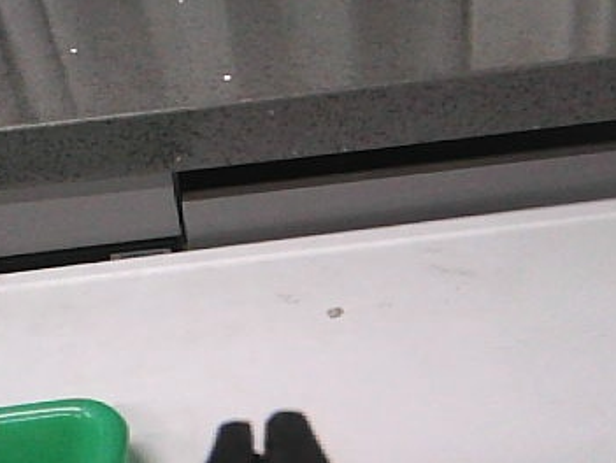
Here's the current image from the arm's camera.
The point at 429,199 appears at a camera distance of 0.57 m.
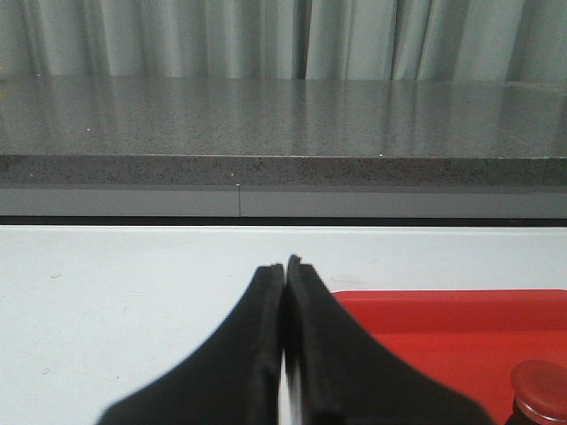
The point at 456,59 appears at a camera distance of 1.13 m.
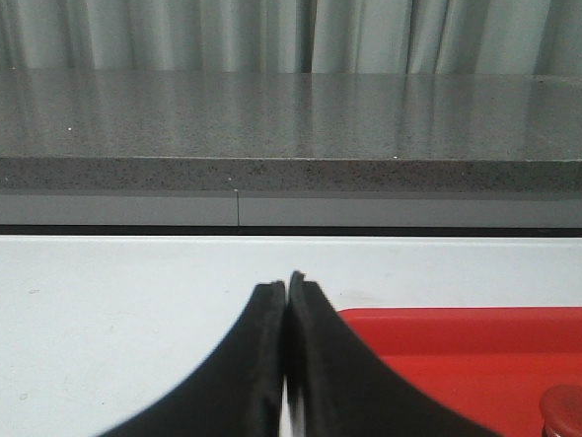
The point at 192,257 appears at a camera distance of 0.52 m.
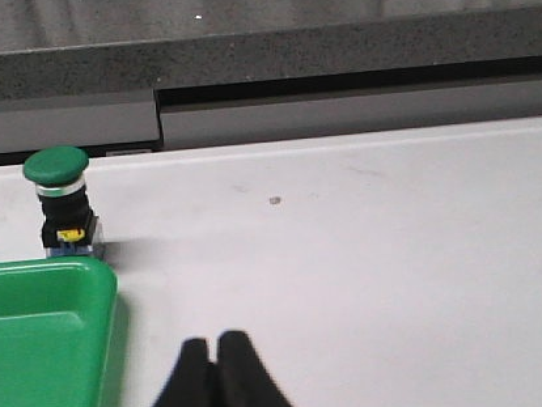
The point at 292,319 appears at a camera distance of 0.36 m.
